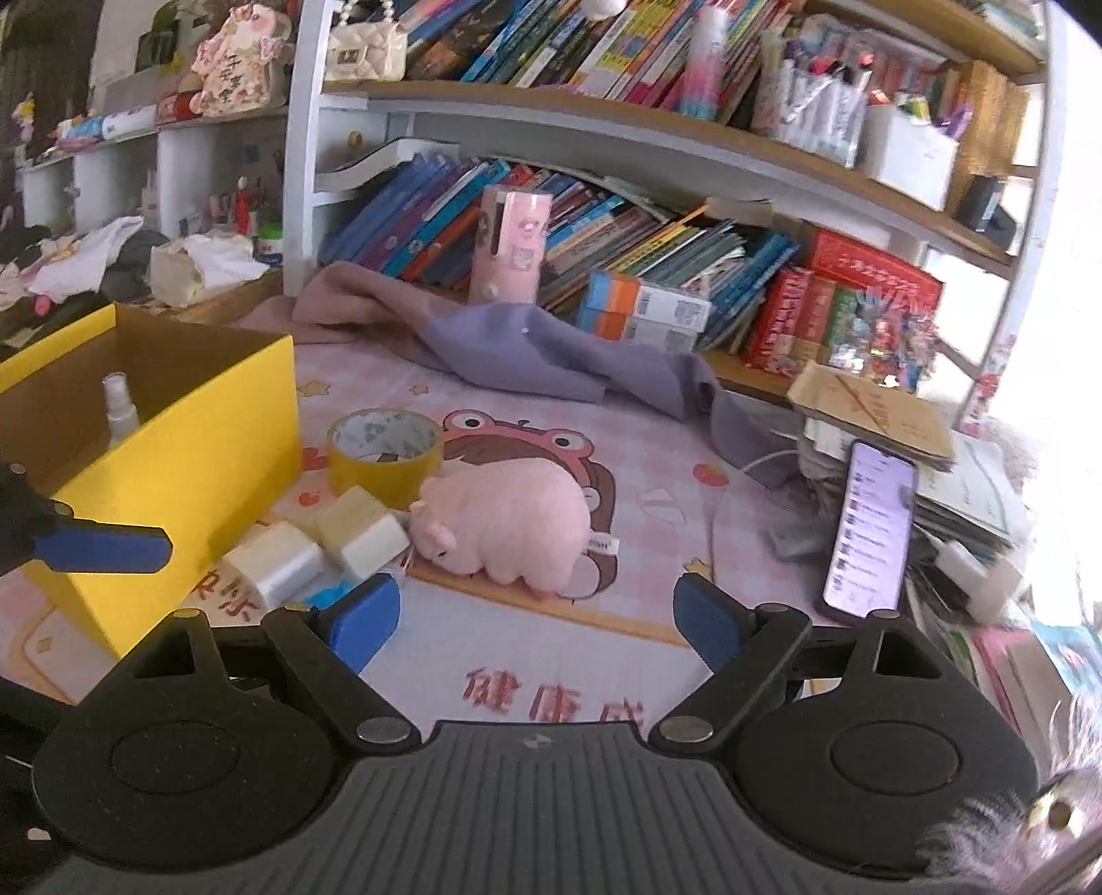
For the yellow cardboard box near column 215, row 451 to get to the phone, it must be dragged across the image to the right.
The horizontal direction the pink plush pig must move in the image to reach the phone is right.
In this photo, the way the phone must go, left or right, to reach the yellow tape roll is left.
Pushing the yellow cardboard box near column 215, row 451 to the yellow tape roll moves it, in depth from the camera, farther
